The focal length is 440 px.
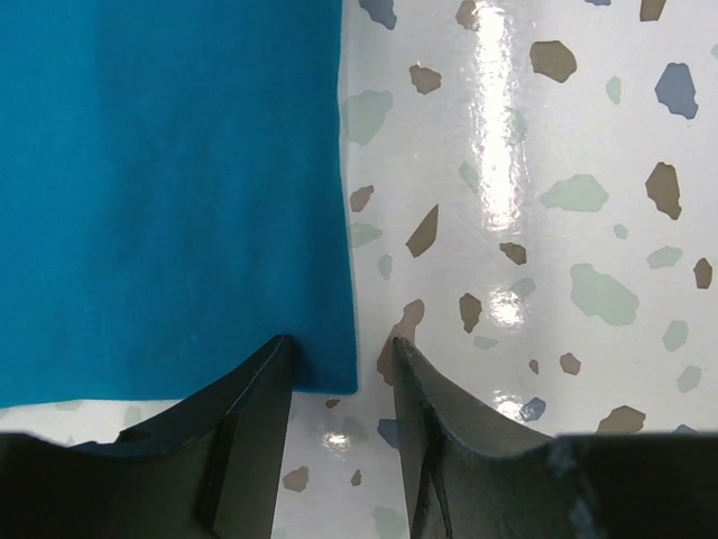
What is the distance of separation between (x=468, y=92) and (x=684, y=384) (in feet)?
0.412

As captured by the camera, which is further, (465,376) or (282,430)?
(465,376)

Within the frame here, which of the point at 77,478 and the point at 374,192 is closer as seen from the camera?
the point at 77,478

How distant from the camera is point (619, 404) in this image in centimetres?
15.3

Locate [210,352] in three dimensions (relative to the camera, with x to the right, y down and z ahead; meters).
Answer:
(-0.055, 0.028, 0.153)

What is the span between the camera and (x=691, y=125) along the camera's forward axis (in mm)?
143

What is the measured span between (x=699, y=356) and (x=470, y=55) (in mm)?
129

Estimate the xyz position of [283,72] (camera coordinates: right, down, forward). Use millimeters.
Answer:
(-27, -65, 142)

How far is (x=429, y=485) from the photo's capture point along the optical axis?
0.073 meters

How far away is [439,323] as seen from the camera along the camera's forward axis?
0.152 meters

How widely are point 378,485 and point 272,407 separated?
72 mm

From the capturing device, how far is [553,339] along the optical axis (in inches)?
5.94

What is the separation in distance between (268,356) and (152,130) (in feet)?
0.285

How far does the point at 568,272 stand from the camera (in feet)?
0.487

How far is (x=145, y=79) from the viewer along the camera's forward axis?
0.143m

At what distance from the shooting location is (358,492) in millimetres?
159

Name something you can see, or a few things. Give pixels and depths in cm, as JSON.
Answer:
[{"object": "teal cloth", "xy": [168, 191], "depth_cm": 14.7}]

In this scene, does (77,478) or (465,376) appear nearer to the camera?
(77,478)
